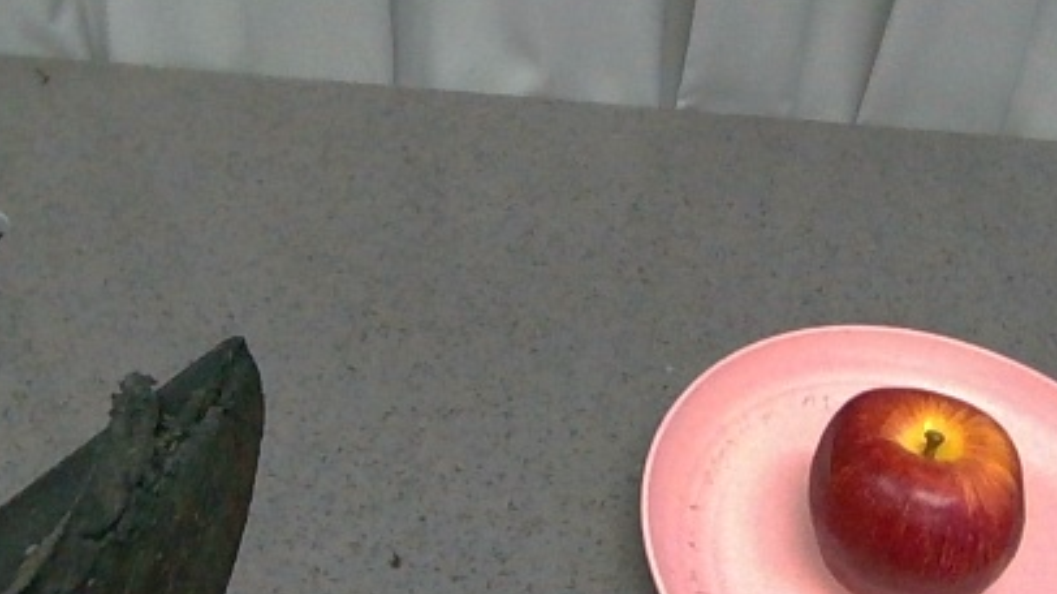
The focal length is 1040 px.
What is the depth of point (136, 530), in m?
0.075
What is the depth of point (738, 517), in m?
0.424
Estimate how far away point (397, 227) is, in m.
0.592
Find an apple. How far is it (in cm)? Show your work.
Pixel: (917, 478)
Edge pixels: (810, 504), (1024, 504)
Size in pixels = 1024 - 810 = 214 px
Physical size: about 7.3 cm
Depth = focal length * physical size / size in pixels = 1040 * 7.3 / 214 = 35.5 cm
